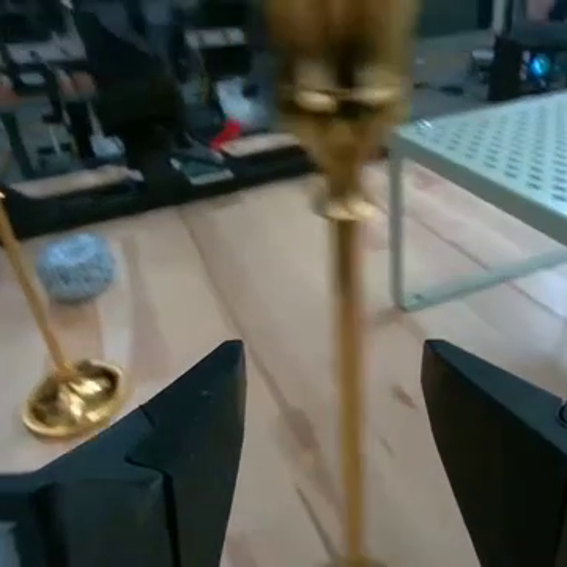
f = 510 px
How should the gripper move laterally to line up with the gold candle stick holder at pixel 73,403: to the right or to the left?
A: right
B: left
B: left

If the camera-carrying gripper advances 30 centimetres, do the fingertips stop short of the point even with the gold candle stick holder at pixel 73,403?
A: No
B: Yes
A: No

